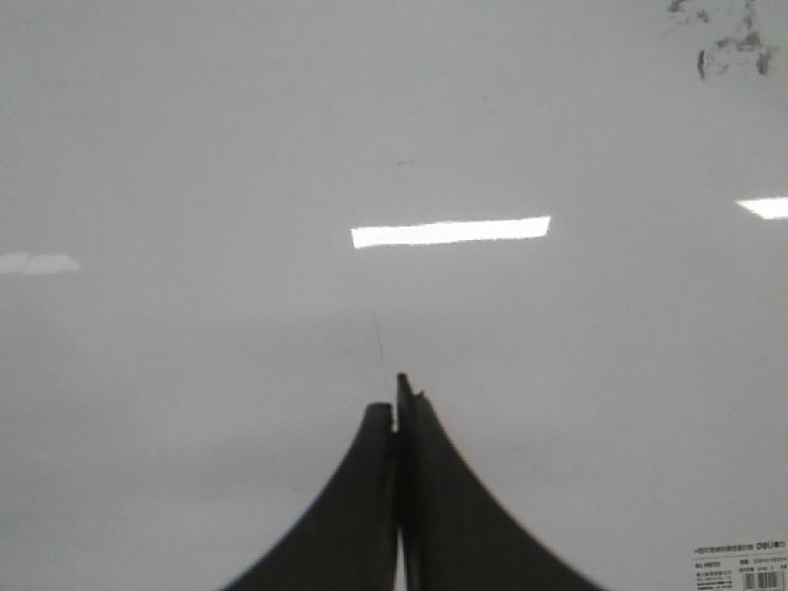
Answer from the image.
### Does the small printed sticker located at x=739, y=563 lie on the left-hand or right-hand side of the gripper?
right

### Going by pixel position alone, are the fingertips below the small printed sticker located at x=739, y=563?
no

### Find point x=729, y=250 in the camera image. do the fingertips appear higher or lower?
lower

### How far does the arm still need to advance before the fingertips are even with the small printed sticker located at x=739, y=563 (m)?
0.116 m

